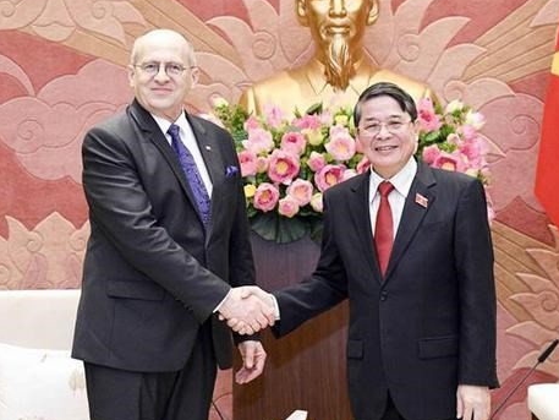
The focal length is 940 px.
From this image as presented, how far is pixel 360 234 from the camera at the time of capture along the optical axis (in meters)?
2.44

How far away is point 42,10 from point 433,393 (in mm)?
2719

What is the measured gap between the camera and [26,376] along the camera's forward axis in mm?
2968

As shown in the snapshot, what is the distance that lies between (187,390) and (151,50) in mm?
863

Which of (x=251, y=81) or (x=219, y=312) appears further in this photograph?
(x=251, y=81)

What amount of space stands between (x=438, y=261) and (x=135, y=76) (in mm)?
912

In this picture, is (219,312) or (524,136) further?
(524,136)

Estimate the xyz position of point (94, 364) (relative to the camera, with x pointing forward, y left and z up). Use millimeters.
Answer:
(2284, 446, -372)

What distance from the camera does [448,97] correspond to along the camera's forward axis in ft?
13.8

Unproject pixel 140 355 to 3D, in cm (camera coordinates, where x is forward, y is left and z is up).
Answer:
(225, 33, -35)

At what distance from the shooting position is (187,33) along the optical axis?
4.21 m

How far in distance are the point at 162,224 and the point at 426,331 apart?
709 millimetres

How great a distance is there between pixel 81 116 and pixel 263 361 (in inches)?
77.0

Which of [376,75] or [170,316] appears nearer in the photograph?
[170,316]

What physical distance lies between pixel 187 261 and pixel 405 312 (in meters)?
0.55

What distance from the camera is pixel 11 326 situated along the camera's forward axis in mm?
3113

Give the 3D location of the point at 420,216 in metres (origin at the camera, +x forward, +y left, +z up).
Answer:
(2.37, -0.35, -0.02)

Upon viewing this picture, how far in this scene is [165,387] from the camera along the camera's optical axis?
233 cm

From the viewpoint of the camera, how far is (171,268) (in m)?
2.26

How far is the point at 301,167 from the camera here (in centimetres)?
297

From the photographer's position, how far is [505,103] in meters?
4.20
